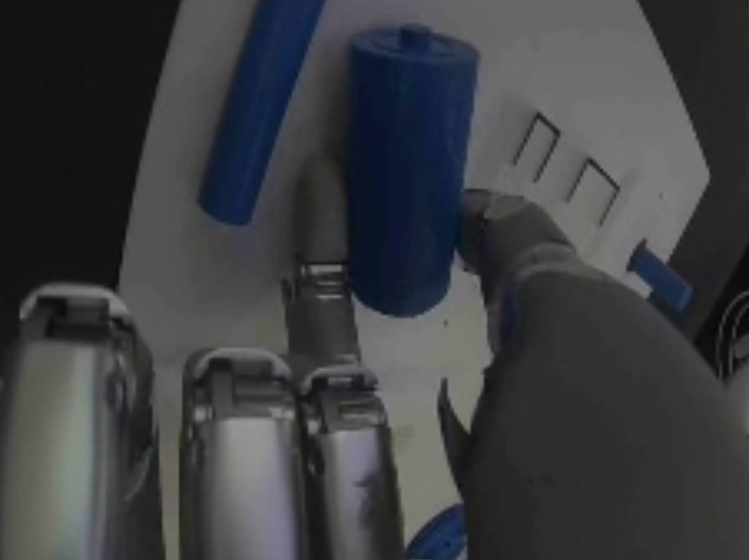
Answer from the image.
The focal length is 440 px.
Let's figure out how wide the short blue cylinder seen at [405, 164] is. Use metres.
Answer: 0.030 metres.
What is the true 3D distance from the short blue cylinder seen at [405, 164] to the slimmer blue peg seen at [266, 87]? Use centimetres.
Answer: 3.7 centimetres.
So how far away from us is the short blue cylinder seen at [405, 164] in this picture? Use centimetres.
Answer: 10.7 centimetres.
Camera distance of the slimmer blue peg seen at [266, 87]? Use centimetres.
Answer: 9.1 centimetres.
